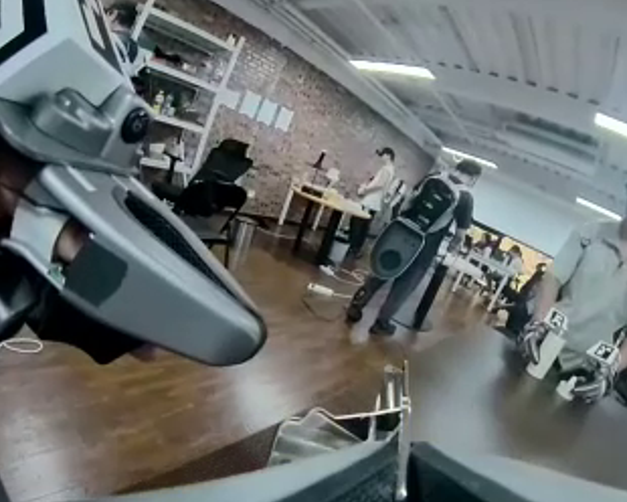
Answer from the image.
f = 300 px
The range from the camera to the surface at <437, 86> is 364.7 cm.
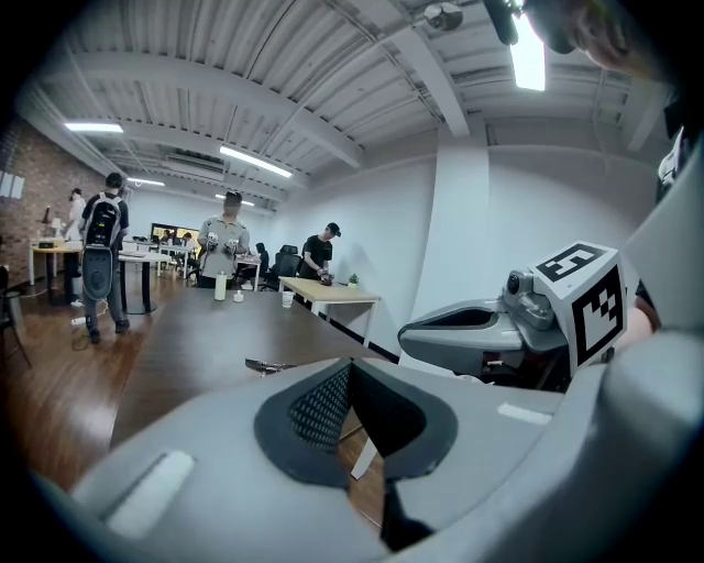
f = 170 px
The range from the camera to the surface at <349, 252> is 259.9 cm.
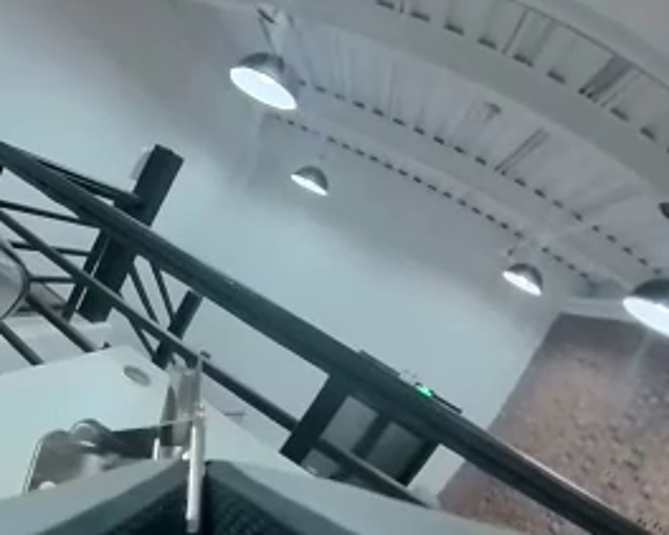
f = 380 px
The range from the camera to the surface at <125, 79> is 274.0 cm.
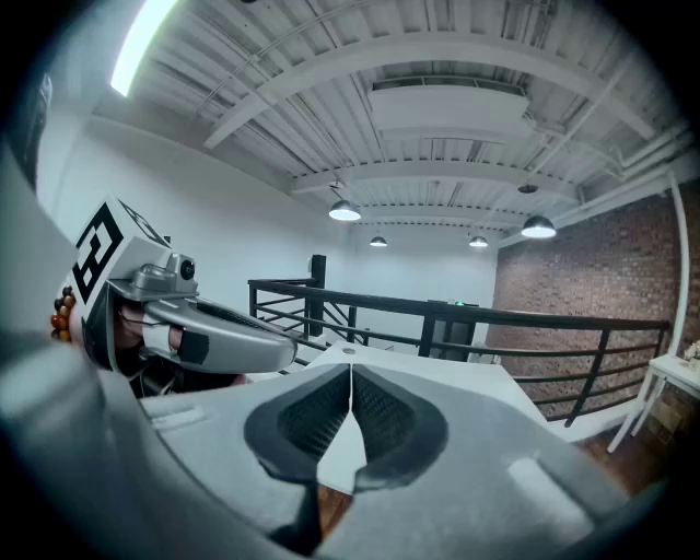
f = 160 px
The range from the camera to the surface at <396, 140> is 178.3 cm.
